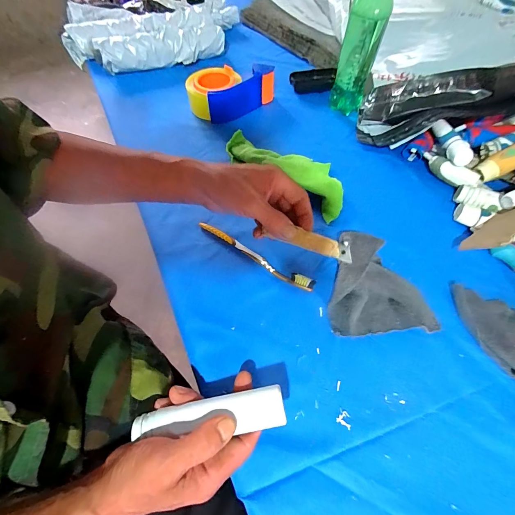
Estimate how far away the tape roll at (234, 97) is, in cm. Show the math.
Edges: (188, 99), (274, 84)
True size across the view ~ 16.7 cm
Apparent size = sqrt((274 - 188)**2 + (99 - 84)**2) = 87 px
Focal length ~ 290 px
Depth = focal length * true size / apparent size = 290 * 16.7 / 87 = 55.7 cm
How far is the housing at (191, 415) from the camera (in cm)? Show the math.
Edges: (130, 435), (283, 405)
True size across the view ~ 14.3 cm
Apparent size = sqrt((283 - 130)**2 + (435 - 405)**2) = 156 px
Depth = focal length * true size / apparent size = 290 * 14.3 / 156 = 26.6 cm
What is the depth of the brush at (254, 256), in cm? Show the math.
Edges: (199, 226), (313, 287)
True size across the view ~ 17.4 cm
Apparent size = sqrt((313 - 199)**2 + (287 - 226)**2) = 129 px
Depth = focal length * true size / apparent size = 290 * 17.4 / 129 = 39.1 cm
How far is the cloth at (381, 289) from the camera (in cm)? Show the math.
Edges: (327, 317), (435, 317)
True size across the view ~ 13.5 cm
Apparent size = 435 - 327 = 108 px
Depth = focal length * true size / apparent size = 290 * 13.5 / 108 = 36.2 cm
